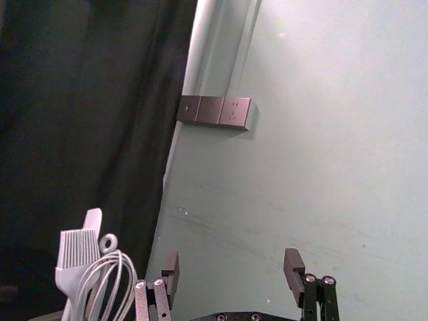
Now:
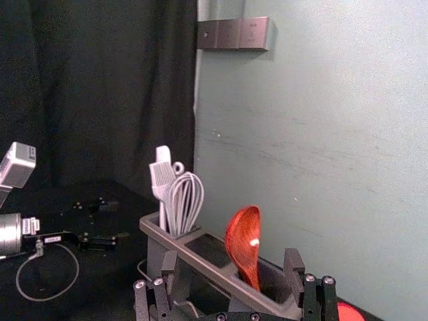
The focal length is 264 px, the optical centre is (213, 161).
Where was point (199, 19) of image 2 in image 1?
[183, 93]
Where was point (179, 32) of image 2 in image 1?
[160, 101]
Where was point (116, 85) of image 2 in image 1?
[80, 142]
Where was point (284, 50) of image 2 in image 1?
[264, 131]
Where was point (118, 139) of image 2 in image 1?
[67, 202]
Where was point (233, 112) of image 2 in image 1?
[206, 189]
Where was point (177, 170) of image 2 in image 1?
[107, 245]
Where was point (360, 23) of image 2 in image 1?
[340, 114]
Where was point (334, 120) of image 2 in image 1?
[315, 209]
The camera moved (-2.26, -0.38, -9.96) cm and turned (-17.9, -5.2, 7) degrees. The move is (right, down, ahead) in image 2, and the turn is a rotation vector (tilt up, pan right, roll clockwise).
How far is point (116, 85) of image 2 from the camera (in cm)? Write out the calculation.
In image 1: (80, 142)
Lens distortion: small
Corrected for the turn = (80, 142) rotated by (17.9, 5.2, -7) degrees = (95, 73)
Parallax in x = 95 - 116 = -21 px
Pixels from centre = 95 - 213 = -118 px
Depth = (focal length × move right - pixels from centre × move ahead) / parallax = (264 × (-2.26) - (-118) × (-9.96)) / (-21) = (-596.64 - 1175.28) / (-21) = -1771.92 / (-21) = 84.4 cm
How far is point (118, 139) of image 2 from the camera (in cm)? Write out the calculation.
In image 1: (67, 202)
Lens distortion: small
Corrected for the turn = (67, 202) rotated by (17.9, 5.2, -7) degrees = (99, 134)
Parallax in x = 99 - 118 = -19 px
Pixels from centre = 99 - 213 = -114 px
Depth = (focal length × move right - pixels from centre × move ahead) / parallax = (264 × (-2.26) - (-114) × (-9.96)) / (-19) = (-596.64 - 1135.44) / (-19) = -1732.08 / (-19) = 91.2 cm
